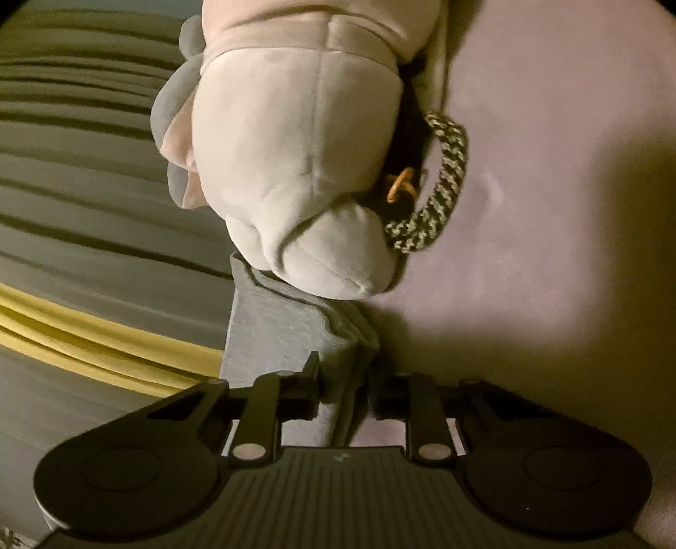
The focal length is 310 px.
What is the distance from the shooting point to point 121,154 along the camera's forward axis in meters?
0.973

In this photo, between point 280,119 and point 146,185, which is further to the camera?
point 146,185

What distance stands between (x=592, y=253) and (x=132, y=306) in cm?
136.6

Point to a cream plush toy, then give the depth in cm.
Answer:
[296, 148], 12.6 cm

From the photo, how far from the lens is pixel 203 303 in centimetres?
120.5

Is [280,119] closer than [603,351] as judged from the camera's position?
No

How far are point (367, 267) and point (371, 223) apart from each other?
0.022 meters

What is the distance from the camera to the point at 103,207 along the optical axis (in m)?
0.968

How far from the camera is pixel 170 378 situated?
1.153m

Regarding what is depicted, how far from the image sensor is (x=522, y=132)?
0.105 metres

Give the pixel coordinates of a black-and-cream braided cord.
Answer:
[444, 190]

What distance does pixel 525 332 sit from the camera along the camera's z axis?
0.093 m

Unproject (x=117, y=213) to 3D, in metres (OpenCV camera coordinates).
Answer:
(-0.910, -0.268, 1.001)

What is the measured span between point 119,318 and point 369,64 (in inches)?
52.60

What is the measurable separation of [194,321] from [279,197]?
1.232 metres

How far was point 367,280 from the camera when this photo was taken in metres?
0.150

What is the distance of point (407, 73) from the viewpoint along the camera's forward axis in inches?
6.70

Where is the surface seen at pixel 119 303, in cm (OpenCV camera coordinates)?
(-91.0, 9.5, 103.5)

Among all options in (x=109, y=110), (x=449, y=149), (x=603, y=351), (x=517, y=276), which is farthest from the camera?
(x=109, y=110)
